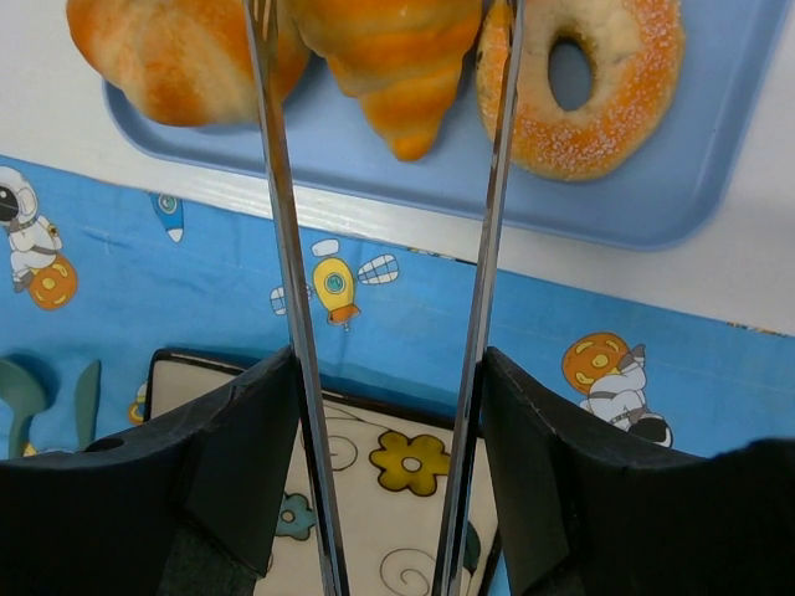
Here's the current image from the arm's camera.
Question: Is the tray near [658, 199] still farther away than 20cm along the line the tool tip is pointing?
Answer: no

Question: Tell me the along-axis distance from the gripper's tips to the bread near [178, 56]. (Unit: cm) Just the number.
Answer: 12

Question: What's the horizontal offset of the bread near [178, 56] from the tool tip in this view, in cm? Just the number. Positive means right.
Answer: -9

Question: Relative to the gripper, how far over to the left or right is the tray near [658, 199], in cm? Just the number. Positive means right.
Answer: +13

